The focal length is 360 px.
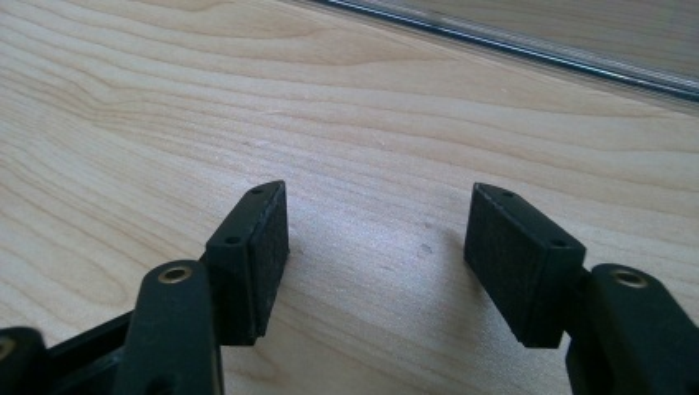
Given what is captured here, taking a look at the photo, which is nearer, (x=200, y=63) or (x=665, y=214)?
(x=665, y=214)

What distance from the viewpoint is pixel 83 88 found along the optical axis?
140mm

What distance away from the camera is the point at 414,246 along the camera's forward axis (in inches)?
4.23

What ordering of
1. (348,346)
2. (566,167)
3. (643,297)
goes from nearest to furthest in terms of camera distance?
(643,297), (348,346), (566,167)

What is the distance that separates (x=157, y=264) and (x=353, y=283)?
0.189 feet

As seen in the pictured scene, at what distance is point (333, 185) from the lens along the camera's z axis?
118 mm

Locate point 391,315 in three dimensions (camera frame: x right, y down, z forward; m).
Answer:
(0.012, 0.032, 0.098)

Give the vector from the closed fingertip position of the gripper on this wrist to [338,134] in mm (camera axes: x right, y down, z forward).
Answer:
(-12, -29, 16)

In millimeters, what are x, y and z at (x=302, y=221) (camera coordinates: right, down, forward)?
(-14, 8, 111)

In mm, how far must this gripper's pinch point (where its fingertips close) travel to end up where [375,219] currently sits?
1

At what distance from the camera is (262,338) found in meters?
0.095

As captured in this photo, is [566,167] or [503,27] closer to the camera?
[566,167]

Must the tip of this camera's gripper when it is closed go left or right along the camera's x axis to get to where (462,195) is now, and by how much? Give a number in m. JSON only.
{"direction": "right", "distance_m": 0.028}

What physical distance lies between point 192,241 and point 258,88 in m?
0.065

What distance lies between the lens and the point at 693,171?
121mm

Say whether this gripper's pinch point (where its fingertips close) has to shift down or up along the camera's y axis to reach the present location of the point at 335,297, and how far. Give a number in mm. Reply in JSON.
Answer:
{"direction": "down", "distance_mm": 21}

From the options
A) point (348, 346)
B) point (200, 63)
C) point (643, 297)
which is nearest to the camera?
point (643, 297)

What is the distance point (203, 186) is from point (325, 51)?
0.076 m

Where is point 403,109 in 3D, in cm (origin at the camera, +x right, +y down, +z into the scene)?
(2.0, -3.3, 13.4)

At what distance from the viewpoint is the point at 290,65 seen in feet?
0.479

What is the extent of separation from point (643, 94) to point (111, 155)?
0.654ft

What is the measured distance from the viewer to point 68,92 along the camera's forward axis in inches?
5.45

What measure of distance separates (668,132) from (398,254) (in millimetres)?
112

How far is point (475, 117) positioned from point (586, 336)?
0.090 metres

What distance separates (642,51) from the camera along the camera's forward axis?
0.149 m

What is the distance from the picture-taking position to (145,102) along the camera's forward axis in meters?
0.136

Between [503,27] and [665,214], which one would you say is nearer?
[665,214]
